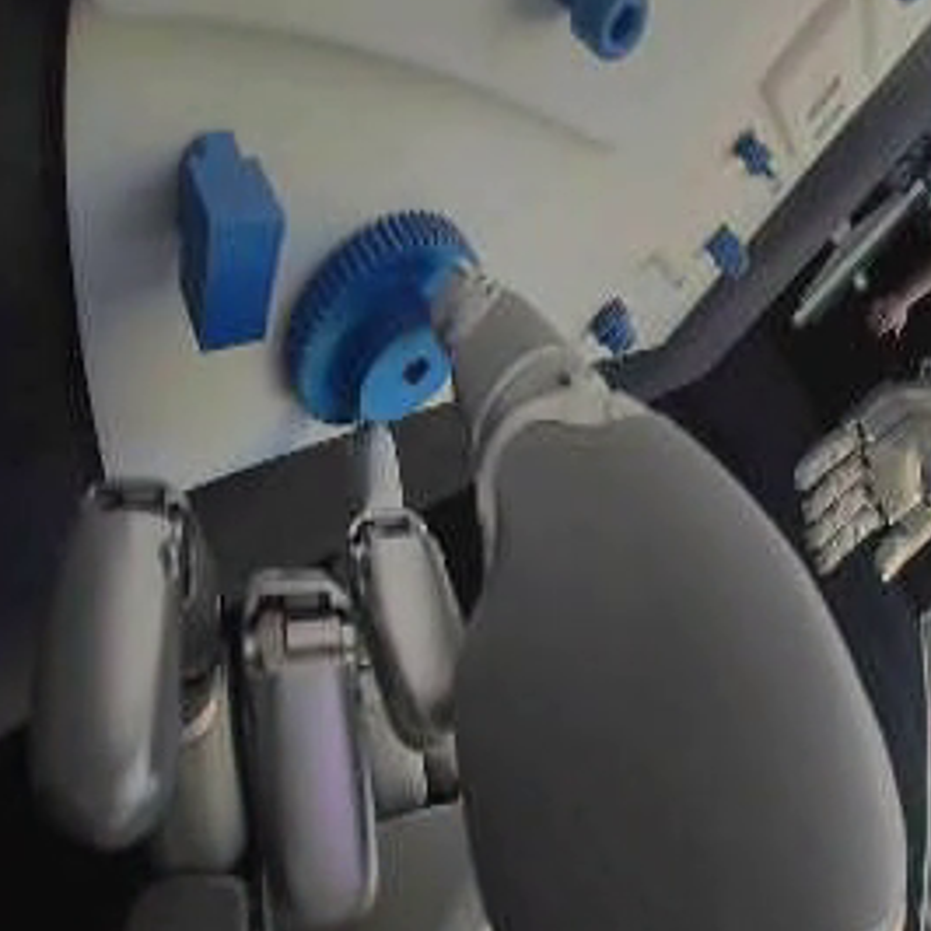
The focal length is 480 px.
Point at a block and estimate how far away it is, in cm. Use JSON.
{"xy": [232, 239], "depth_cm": 5.9}
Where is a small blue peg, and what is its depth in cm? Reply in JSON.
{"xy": [603, 8], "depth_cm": 6.6}
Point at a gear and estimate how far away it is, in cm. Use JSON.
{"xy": [372, 313], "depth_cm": 11.7}
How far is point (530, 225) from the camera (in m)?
0.149
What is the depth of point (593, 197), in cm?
15.8
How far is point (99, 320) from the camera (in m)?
0.073
